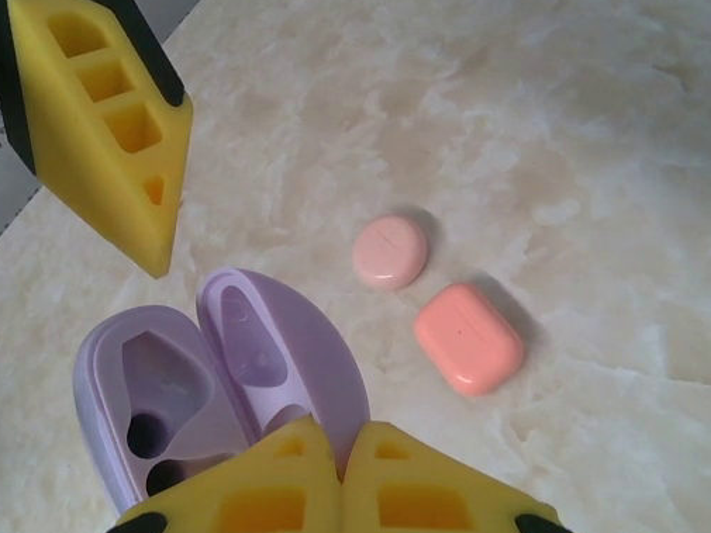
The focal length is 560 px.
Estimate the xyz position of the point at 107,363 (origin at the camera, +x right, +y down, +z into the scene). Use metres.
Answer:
(-0.039, 0.015, 0.086)

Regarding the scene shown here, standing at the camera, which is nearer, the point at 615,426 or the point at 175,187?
the point at 175,187

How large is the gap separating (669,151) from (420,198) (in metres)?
0.145

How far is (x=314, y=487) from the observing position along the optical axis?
0.233 ft

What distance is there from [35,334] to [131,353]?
0.500 meters

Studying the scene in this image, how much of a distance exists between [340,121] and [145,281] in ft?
0.698

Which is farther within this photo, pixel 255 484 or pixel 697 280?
pixel 697 280

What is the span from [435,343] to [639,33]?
0.231m

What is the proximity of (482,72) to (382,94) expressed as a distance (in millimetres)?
78

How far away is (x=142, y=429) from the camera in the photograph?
0.298ft

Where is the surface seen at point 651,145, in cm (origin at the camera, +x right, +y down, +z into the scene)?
(16.4, -6.7, 30.8)

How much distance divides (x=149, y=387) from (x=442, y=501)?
0.166 feet

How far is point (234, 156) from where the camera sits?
478 mm

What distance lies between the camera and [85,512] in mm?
397

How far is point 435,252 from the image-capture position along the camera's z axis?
346 mm

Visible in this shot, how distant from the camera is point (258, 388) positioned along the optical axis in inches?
3.78

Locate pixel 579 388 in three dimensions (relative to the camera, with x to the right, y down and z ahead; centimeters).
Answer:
(11.1, 6.0, 27.8)

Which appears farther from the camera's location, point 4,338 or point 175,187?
point 4,338

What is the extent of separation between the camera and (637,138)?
0.314 meters

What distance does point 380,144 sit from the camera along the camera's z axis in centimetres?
40.3

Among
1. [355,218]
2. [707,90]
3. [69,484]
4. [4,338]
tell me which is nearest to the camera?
[707,90]

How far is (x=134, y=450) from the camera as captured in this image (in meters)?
0.088

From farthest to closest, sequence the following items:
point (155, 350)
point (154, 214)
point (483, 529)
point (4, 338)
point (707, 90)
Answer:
point (4, 338)
point (707, 90)
point (154, 214)
point (155, 350)
point (483, 529)
